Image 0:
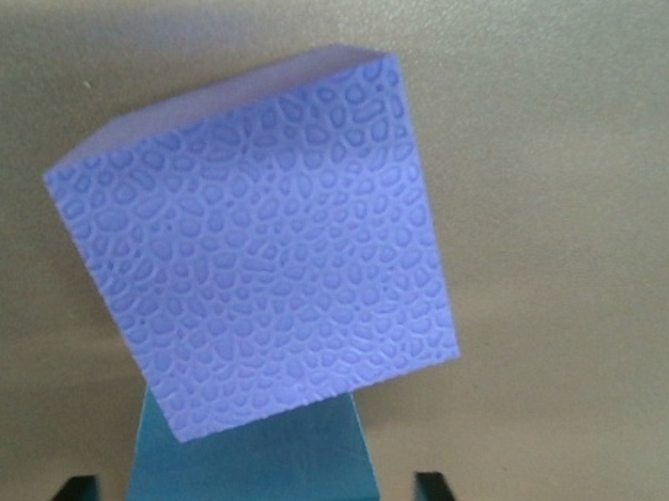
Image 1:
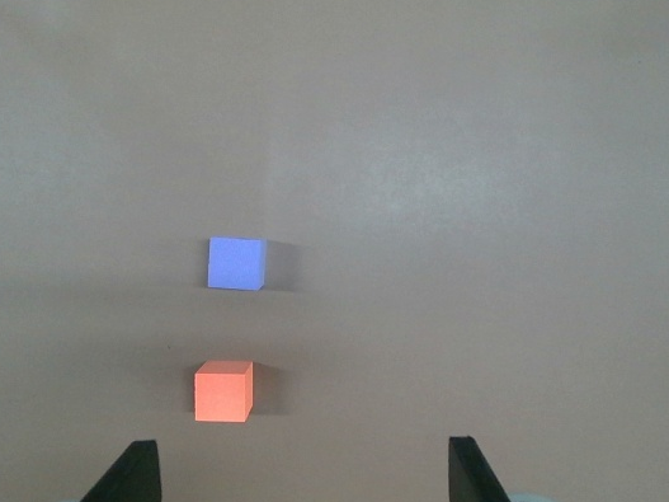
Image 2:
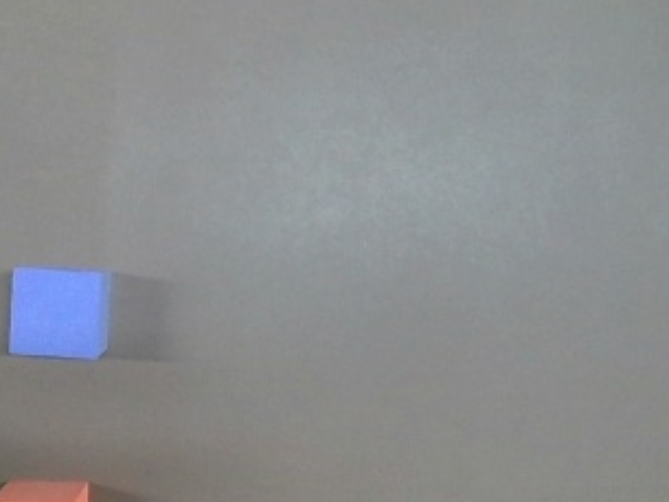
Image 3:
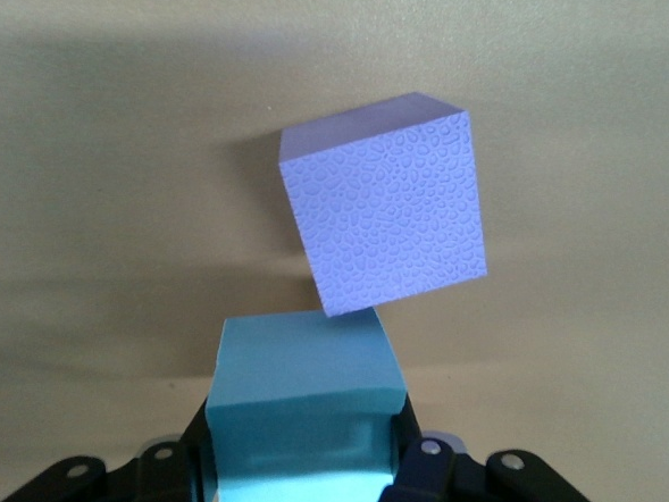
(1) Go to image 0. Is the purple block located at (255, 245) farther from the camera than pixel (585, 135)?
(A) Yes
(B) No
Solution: B
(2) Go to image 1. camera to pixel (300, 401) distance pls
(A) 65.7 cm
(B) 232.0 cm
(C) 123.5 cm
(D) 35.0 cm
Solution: A
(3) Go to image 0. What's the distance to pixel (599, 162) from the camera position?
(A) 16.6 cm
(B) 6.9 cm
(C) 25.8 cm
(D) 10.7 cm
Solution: A
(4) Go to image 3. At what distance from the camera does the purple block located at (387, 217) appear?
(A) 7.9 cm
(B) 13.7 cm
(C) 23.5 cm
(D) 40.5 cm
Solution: B
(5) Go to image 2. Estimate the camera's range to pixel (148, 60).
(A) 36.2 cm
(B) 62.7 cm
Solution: B
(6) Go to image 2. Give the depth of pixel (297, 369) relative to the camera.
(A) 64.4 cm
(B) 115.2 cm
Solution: A
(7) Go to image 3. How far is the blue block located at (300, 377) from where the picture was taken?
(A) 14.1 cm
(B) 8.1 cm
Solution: A
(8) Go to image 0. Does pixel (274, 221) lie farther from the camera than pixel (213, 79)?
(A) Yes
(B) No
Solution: B
